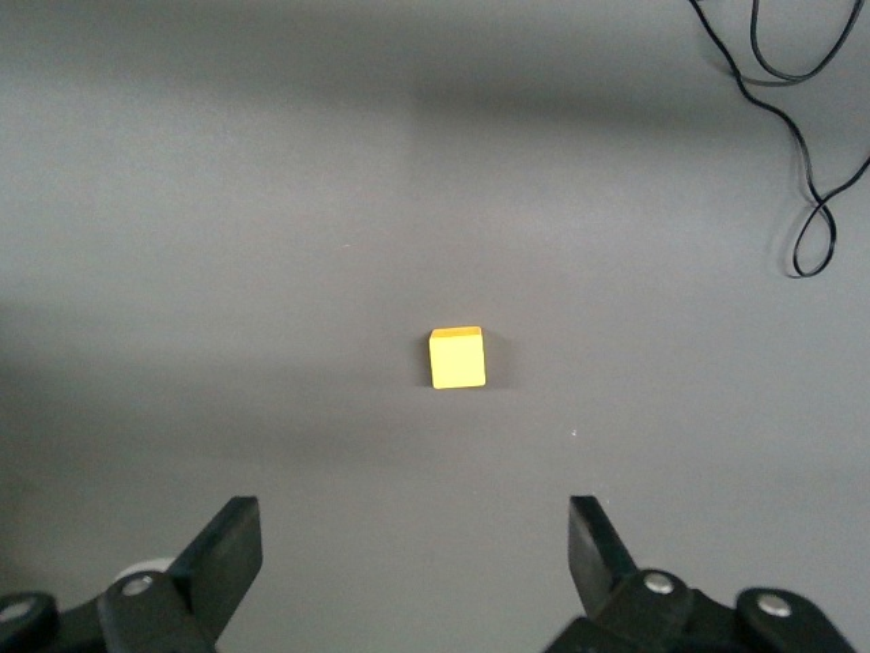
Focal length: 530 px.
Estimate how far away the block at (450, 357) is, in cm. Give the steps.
True size: about 4.8 cm
Edge pixels: (432, 359), (483, 355)
Apparent size = sqrt((483 - 432)^2 + (359 - 355)^2) = 51 px
Depth = focal length * true size / apparent size = 530 * 4.8 / 51 = 49.9 cm
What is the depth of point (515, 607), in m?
0.592
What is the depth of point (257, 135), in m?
0.521
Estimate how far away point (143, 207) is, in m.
0.537
